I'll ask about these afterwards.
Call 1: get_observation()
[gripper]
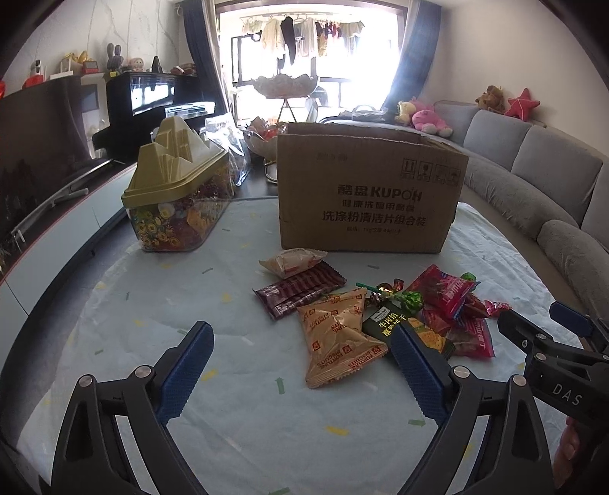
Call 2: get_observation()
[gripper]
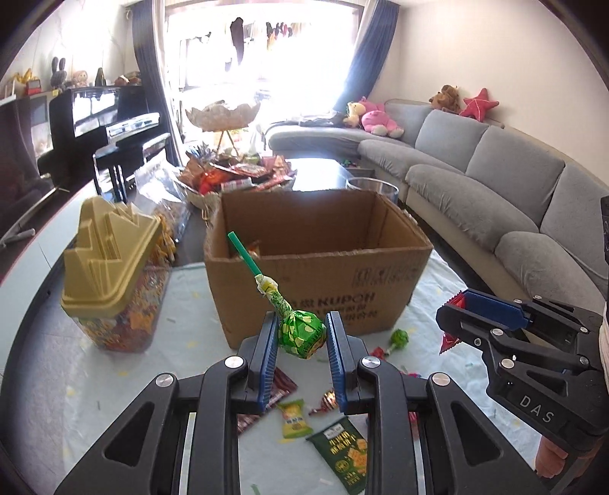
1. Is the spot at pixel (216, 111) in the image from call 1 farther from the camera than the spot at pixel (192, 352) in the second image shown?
Yes.
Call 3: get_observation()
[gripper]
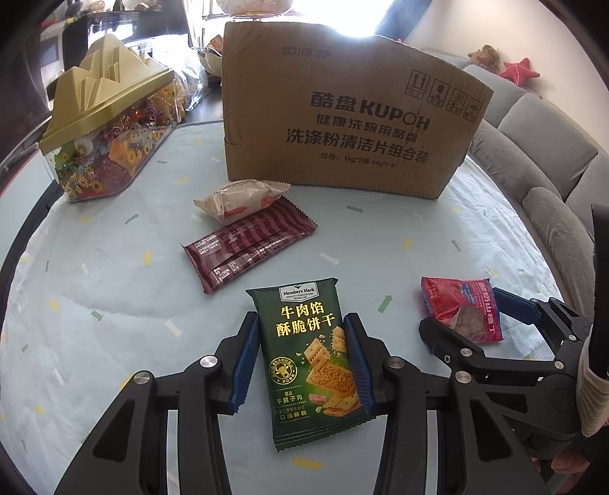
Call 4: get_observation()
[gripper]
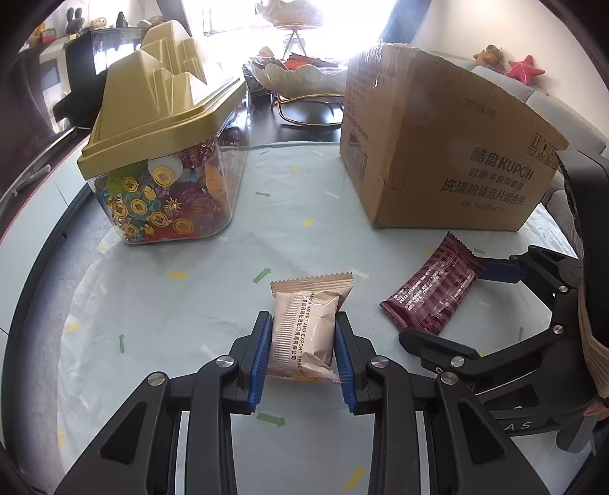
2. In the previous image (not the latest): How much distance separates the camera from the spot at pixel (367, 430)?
0.101 metres.
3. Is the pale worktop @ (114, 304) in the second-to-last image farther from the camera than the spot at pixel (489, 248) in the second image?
No.
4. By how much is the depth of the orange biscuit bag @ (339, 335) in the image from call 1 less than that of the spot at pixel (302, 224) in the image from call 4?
0.030 metres.
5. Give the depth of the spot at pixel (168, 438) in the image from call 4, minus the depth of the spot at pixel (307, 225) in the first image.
-0.234 metres.
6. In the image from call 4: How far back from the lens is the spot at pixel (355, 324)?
0.141 metres.
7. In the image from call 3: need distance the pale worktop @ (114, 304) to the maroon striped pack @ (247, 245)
0.109 metres.
